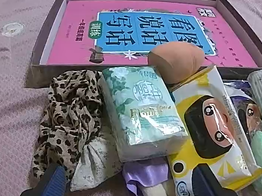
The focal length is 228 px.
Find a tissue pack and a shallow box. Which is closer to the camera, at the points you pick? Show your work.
Tissue pack: at (140, 108), depth ≈ 16.7 cm
Shallow box: at (44, 74), depth ≈ 23.1 cm
Compare the depths: 16.7 < 23.1
Closer: tissue pack
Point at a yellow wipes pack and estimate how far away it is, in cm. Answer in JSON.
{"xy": [211, 131], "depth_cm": 17.7}
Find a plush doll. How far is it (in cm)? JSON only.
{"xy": [175, 60], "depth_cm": 19.5}
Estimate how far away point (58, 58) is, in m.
0.273
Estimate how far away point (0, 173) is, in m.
0.185
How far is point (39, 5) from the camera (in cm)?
36.0
